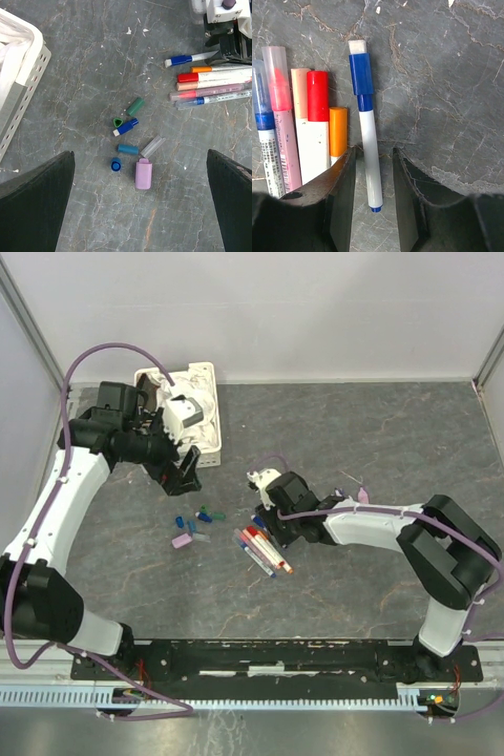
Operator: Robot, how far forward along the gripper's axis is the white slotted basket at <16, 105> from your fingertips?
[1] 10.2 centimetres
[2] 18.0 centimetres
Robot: 1
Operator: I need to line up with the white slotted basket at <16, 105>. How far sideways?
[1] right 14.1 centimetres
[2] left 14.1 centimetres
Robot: 2
